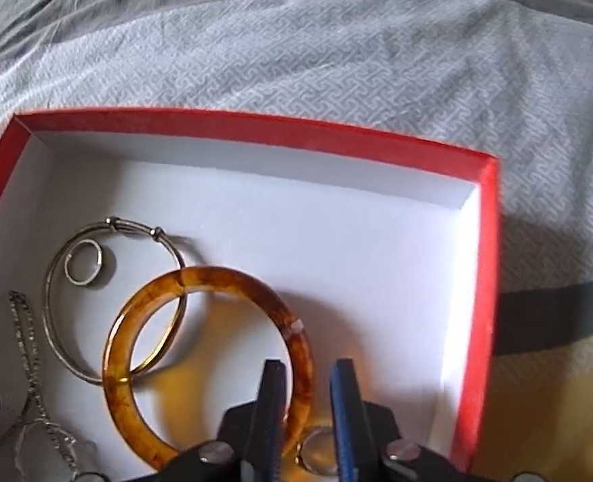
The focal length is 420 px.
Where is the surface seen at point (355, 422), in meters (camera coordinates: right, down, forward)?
(0.013, 0.040, 0.086)

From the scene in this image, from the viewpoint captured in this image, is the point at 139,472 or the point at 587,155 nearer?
the point at 139,472

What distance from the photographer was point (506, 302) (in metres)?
0.138

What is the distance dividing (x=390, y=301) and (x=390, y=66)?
0.113m

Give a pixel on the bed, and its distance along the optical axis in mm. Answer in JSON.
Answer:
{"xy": [562, 320], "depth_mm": 130}

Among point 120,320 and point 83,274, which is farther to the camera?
point 83,274

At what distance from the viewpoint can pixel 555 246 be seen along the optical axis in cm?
14.2

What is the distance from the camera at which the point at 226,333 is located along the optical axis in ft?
0.482

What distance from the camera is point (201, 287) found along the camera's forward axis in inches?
5.54

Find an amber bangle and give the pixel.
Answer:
(192,292)

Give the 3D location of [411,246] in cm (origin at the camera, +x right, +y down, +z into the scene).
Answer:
(4.3, 0.2, 15.0)

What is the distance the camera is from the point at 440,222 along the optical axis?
0.152 meters

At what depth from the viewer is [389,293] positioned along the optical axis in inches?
5.73

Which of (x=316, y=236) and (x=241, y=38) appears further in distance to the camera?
(x=241, y=38)

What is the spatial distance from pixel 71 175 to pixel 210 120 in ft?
0.284

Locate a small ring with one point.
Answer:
(318, 451)

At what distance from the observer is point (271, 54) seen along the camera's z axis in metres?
0.194

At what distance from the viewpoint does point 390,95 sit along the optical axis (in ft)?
0.578

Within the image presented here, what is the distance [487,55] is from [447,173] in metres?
0.102

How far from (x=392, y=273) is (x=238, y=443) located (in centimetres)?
8.8
